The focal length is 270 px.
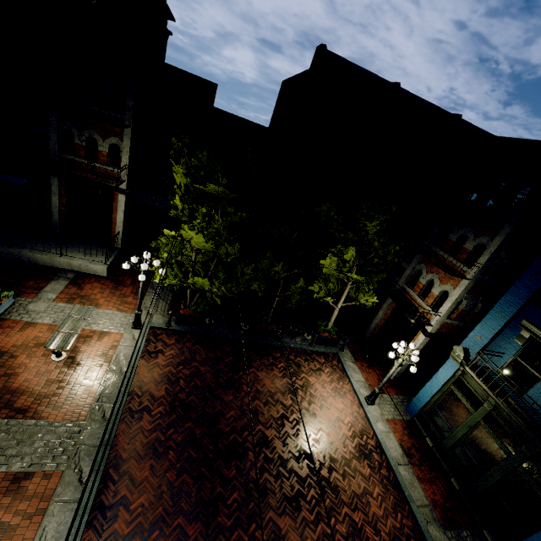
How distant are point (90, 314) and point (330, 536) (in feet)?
36.2

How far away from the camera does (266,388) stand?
11367mm

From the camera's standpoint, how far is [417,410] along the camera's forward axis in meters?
12.3

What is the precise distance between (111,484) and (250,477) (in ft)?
12.6

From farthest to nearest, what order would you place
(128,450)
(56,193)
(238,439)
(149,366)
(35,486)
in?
1. (56,193)
2. (149,366)
3. (238,439)
4. (128,450)
5. (35,486)

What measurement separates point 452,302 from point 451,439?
553 centimetres

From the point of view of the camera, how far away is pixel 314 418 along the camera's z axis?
35.7 feet

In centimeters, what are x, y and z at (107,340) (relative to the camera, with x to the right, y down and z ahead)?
(-642, 275, 1066)

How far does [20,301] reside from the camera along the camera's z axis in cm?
1084

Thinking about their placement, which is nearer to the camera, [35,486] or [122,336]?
[35,486]

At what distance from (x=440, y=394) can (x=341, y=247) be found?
756 cm

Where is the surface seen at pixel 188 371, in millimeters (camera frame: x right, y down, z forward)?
(-3263, 4041, 10820)

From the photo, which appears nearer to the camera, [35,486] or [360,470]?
[35,486]

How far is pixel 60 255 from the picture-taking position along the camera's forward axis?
1316 cm

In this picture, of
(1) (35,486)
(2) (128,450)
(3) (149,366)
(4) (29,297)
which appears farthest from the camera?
(4) (29,297)

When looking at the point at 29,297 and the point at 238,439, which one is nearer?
the point at 238,439

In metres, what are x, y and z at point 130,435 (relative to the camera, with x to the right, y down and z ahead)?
(-4.25, 5.03, 8.23)

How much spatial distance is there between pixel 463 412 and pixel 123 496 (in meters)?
12.0

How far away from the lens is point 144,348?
36.2ft

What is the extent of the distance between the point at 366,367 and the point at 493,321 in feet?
20.8

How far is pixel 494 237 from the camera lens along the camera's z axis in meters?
11.1

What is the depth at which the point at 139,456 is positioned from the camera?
25.8 ft

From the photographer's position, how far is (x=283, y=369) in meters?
12.6
